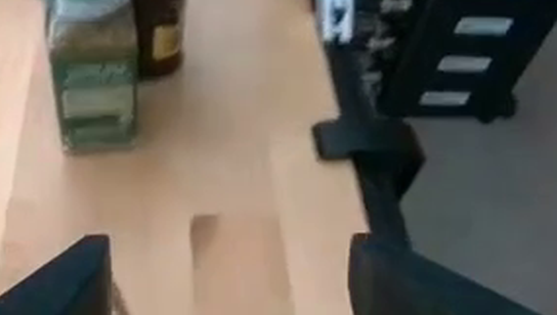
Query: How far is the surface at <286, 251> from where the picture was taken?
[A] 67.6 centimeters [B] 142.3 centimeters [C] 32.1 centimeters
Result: [C]
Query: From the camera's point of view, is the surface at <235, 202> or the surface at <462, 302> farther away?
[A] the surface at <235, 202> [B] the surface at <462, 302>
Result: [A]
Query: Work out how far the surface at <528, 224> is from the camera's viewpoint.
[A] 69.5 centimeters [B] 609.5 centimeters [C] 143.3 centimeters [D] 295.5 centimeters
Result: [C]
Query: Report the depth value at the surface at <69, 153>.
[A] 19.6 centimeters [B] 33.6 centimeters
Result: [B]
